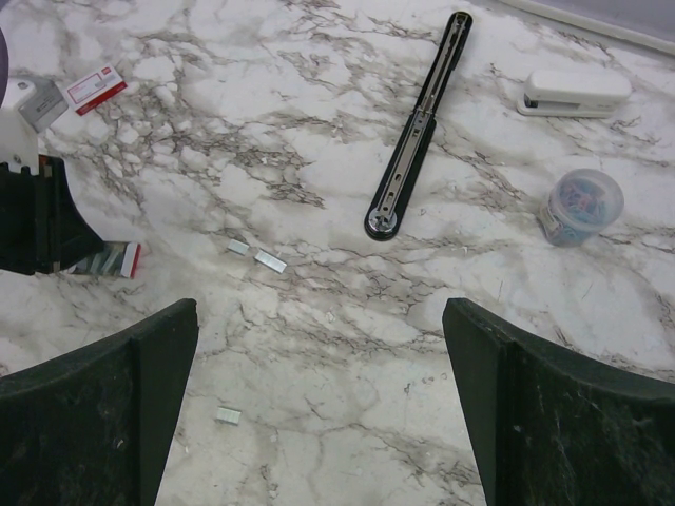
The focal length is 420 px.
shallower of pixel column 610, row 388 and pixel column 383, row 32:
pixel column 610, row 388
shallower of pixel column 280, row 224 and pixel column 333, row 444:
pixel column 333, row 444
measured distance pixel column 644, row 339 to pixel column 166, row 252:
48.1cm
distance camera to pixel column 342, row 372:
39.4cm
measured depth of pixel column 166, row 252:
44.4cm
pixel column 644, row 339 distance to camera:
38.1cm
